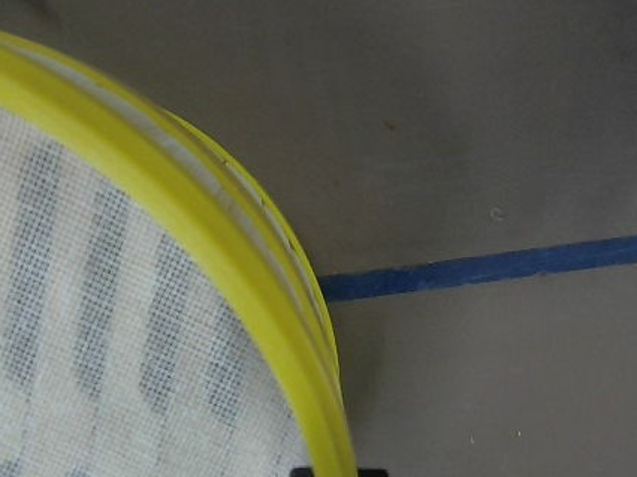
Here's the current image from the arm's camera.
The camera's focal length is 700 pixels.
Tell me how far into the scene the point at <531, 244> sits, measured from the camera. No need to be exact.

25 centimeters

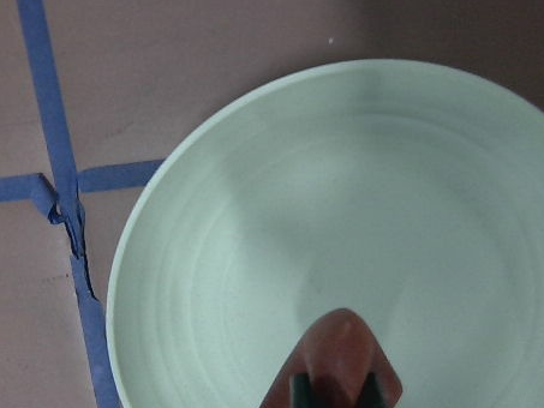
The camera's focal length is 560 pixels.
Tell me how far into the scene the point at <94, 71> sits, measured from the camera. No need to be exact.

22 centimeters

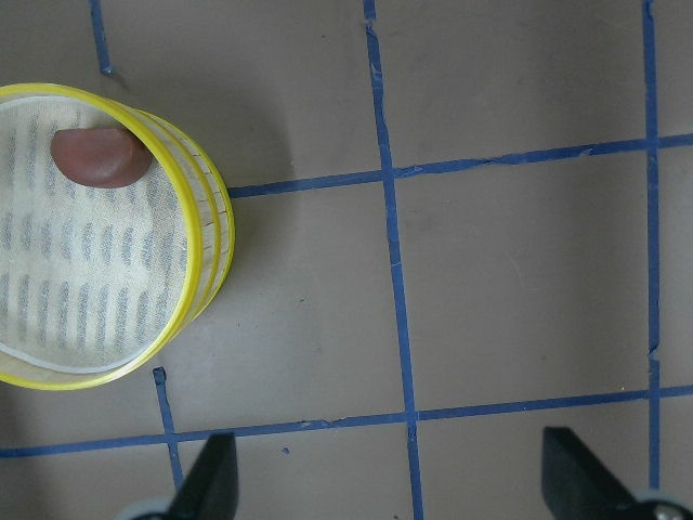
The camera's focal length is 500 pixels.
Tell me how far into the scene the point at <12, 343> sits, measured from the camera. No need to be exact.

40 centimeters

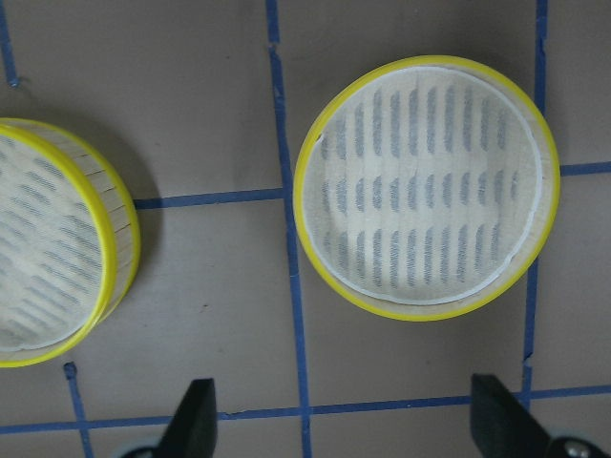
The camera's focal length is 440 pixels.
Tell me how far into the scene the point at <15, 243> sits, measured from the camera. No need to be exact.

41 centimeters

